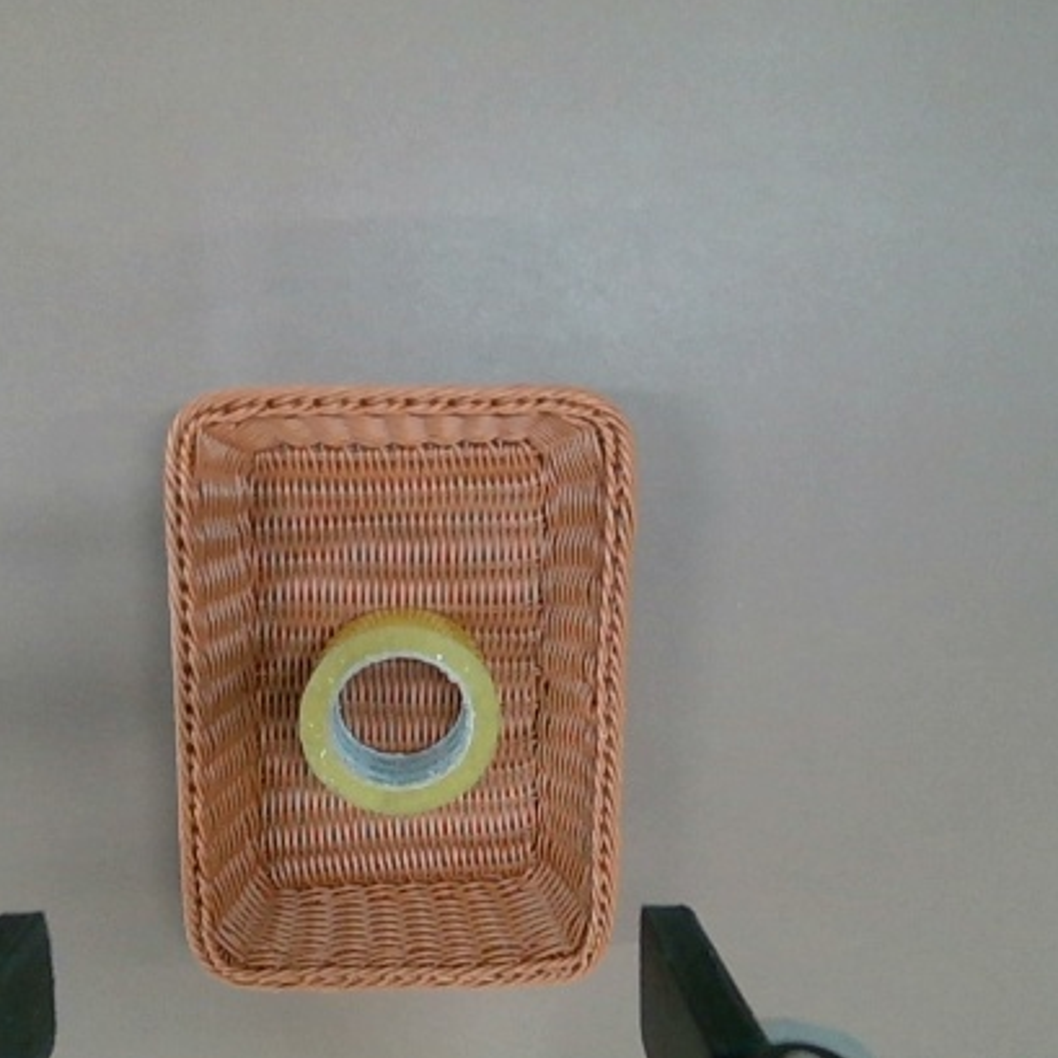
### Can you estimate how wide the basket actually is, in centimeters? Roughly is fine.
Approx. 24 cm

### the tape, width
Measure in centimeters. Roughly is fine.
Approx. 11 cm

